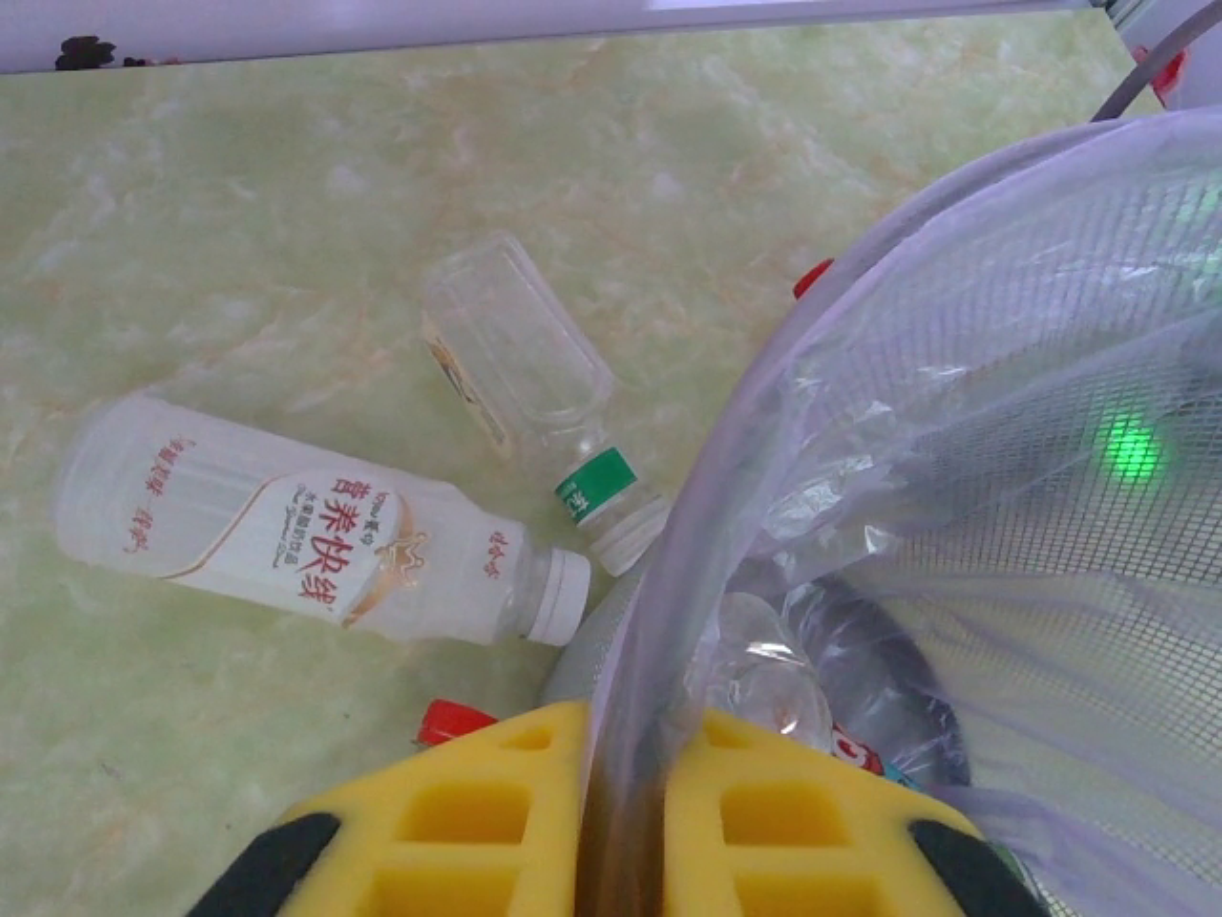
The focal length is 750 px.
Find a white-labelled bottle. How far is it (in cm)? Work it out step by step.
Position in the image: (176, 495)
Endpoints: (63, 465), (586, 597)
Size in the image = √((586 - 63)² + (597 - 465)²) = 539 px
Physical size ≈ 20.0 cm
Depth = focal length · physical size / size in the image = 750 · 20.0 / 539 = 27.8 cm
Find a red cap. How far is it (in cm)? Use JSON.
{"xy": [447, 721], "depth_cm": 29.2}
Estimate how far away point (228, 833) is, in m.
0.295
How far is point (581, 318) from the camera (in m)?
0.410
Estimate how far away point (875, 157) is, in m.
0.506
